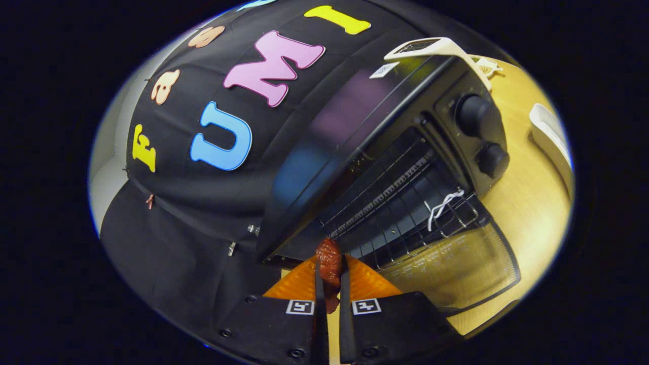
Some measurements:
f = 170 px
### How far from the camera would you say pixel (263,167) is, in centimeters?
approx. 70.2 centimeters

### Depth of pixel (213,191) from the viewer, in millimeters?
approx. 730 millimeters

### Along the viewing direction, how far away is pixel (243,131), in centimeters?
approx. 58.9 centimeters

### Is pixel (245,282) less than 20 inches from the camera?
no

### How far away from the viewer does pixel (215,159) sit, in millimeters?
approx. 638 millimeters

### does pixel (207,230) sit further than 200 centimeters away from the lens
no

